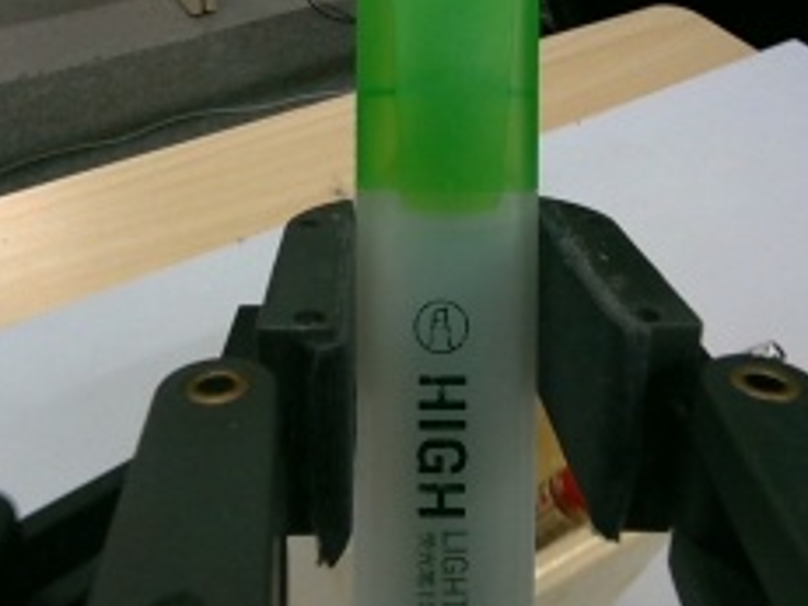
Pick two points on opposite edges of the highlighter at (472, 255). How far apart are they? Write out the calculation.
Actual span ≈ 2.1 cm
Opposite edges: (359, 255), (534, 256)
Apparent span = √((534 − 359)² + (256 − 255)²) = 175 px
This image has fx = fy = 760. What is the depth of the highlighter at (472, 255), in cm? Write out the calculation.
Depth = focal length × actual span / apparent span = 760 × 2.1 / 175 = 9.1 cm
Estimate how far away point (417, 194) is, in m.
0.089
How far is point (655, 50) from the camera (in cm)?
51.9
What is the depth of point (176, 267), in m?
0.324
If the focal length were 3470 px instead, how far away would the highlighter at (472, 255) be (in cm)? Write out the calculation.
Depth = focal length × actual span / apparent span = 3470 × 2.1 / 175 = 41.6 cm
